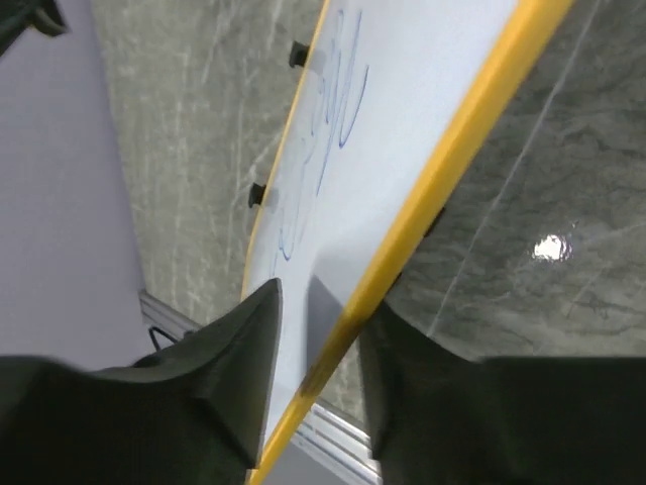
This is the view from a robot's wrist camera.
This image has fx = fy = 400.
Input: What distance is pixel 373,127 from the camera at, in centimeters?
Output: 15 centimeters
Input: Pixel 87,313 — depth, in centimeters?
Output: 75 centimeters
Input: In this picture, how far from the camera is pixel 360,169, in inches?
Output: 6 inches
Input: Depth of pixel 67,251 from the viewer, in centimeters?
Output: 70 centimeters
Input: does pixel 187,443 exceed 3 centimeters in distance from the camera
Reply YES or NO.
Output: YES
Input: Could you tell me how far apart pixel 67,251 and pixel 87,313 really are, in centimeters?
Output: 13 centimeters
